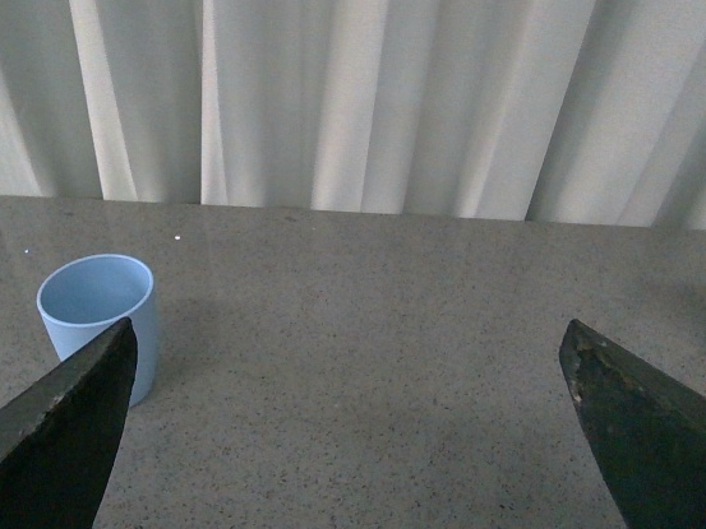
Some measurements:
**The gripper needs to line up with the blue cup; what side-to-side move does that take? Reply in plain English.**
Estimate: 167 mm left.

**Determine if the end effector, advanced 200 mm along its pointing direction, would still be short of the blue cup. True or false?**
true

